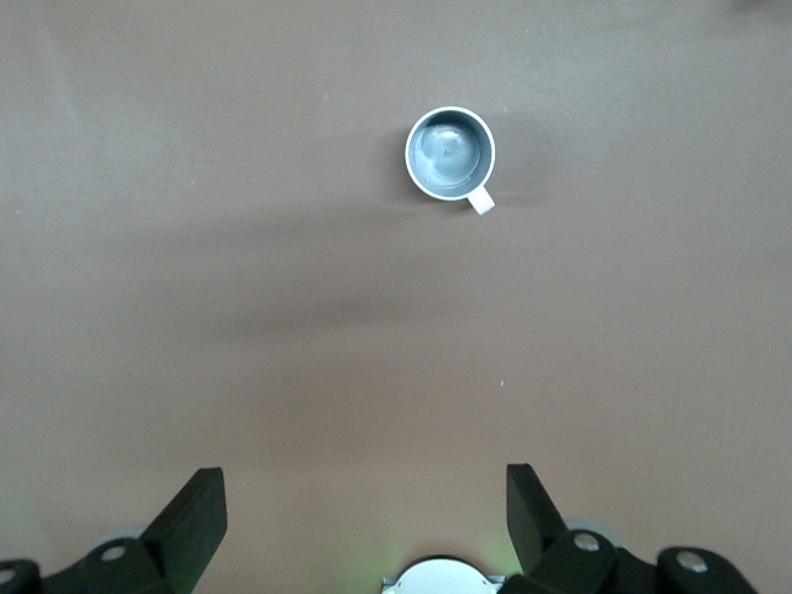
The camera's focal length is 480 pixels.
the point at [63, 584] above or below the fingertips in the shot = Below.
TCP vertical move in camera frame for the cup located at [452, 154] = Up.
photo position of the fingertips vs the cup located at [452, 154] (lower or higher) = Lower.
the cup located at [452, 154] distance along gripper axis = 0.380 meters.
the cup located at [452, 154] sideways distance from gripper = 0.072 meters to the right.
